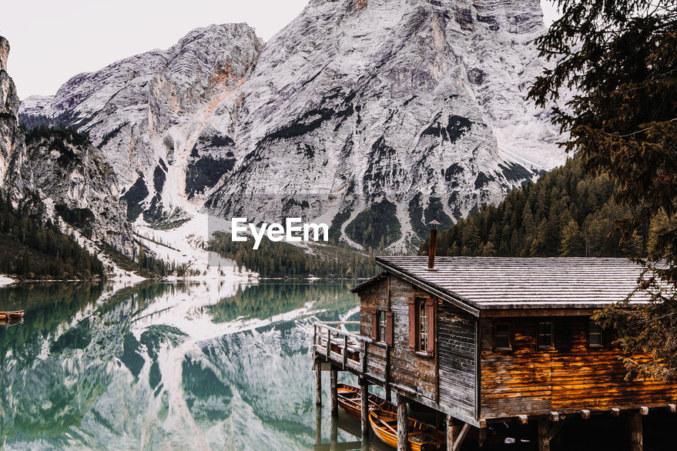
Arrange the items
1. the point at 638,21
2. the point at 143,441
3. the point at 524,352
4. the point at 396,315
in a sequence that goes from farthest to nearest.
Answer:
the point at 143,441
the point at 396,315
the point at 524,352
the point at 638,21

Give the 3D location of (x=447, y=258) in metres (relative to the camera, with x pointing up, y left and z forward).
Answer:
(-1.07, -3.55, 20.73)

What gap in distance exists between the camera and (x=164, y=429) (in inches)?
1170

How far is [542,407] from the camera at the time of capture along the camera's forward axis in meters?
16.5

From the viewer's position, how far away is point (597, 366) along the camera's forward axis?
17.0 m

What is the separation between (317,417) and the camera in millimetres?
29024

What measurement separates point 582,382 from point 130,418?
23507mm

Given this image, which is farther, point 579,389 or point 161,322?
point 161,322

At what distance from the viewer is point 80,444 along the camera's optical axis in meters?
27.5

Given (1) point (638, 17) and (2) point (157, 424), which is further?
(2) point (157, 424)

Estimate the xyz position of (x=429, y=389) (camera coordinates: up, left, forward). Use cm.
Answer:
(-473, -263, 1847)

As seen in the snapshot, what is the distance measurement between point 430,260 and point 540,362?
4475 mm

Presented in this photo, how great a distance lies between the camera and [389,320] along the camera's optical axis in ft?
68.5

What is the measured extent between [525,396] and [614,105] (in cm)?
869

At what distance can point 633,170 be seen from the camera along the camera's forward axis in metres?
9.45

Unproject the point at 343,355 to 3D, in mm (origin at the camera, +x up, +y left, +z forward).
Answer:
(-5116, -223, 25125)

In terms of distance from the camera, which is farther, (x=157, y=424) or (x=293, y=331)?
(x=293, y=331)

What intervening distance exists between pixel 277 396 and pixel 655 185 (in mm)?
29554

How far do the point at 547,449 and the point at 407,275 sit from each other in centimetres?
624

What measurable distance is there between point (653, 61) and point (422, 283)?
957 cm

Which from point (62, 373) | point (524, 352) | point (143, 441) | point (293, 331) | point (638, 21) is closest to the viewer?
point (638, 21)

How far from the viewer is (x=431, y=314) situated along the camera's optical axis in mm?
18214

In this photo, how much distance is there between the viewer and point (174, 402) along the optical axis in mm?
35664
